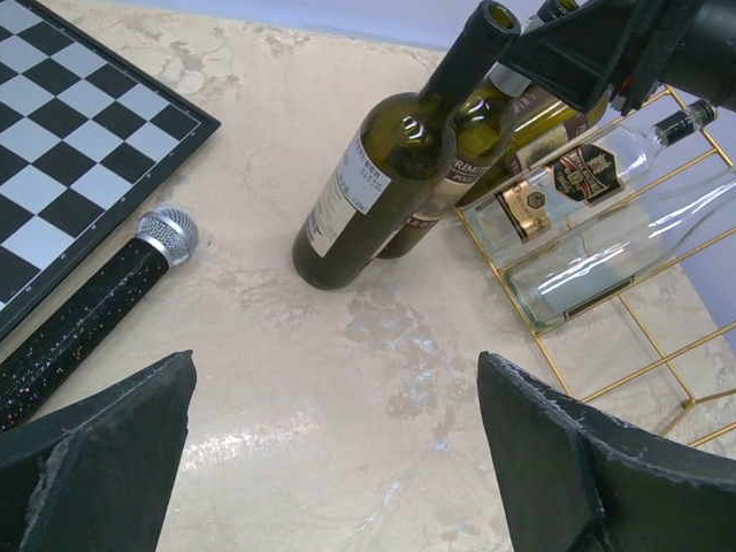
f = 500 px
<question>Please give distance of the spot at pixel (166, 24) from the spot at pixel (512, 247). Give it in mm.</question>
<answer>480mm</answer>
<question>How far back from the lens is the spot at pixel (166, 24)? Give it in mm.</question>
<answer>574mm</answer>
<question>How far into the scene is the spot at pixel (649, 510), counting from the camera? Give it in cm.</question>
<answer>7.0cm</answer>
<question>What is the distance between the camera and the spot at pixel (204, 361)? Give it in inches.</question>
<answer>16.2in</answer>
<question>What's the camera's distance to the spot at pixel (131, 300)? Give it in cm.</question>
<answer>38.3cm</answer>
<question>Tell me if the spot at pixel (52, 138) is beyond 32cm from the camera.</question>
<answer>yes</answer>
